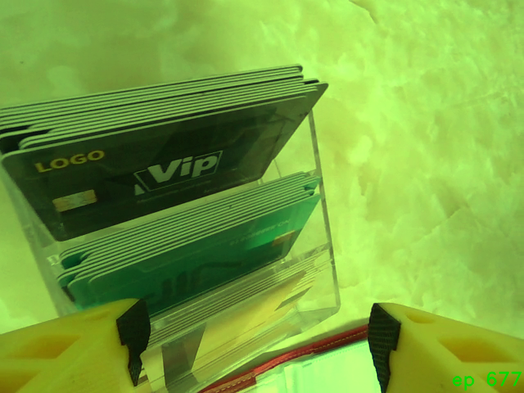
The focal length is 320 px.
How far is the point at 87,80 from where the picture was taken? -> 14.7cm
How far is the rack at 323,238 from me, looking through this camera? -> 20.4cm
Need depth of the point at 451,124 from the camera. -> 27.0cm
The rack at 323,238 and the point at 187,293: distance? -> 10.5cm
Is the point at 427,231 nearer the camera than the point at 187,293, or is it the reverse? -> The point at 187,293
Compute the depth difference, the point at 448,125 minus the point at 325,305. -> 6.6cm
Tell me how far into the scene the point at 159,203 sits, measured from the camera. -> 12.1cm
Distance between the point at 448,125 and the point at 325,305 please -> 18.6cm
